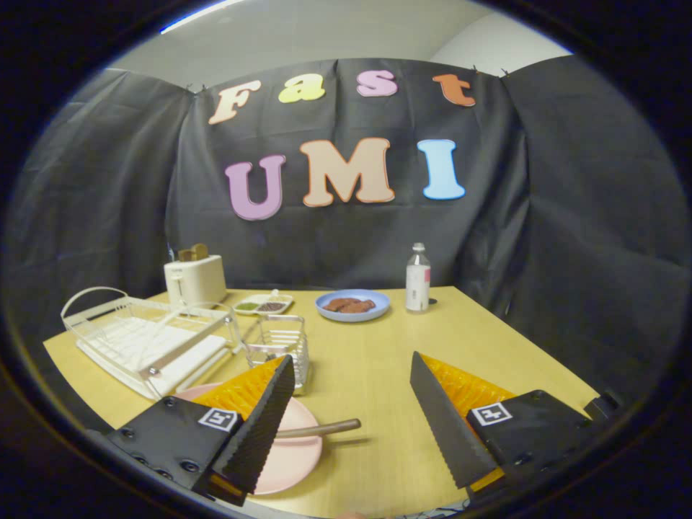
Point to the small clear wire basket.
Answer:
[281,344]

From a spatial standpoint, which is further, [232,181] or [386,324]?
[232,181]

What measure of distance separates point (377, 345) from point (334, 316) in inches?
5.82

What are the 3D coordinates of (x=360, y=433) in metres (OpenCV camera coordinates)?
(0.013, 0.223, 0.194)

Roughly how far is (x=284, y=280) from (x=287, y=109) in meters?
0.904

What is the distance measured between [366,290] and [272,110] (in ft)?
3.343

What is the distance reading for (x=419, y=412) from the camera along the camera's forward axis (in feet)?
0.726

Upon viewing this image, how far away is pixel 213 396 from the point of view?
0.082 metres

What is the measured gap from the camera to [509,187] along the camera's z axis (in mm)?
734

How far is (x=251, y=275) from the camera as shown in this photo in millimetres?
968

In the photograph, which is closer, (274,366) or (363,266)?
(274,366)

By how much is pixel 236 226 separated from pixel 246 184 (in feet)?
0.713

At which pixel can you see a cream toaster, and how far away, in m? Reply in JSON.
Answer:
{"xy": [194, 280], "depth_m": 0.556}

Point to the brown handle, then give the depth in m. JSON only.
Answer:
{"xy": [321, 430], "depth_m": 0.169}

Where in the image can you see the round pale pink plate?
(295, 450)

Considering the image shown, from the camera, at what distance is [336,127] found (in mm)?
849

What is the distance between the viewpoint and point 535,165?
0.664m

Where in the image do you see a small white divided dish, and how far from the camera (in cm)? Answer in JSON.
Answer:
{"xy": [263, 303], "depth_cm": 64.0}

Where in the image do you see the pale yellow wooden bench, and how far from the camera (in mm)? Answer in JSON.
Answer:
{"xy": [378, 375], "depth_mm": 313}

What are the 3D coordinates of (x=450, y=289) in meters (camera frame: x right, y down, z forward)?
(0.349, 0.112, 0.727)

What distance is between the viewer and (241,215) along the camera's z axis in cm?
94.0

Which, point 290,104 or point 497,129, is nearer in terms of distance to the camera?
point 497,129

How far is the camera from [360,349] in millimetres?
396
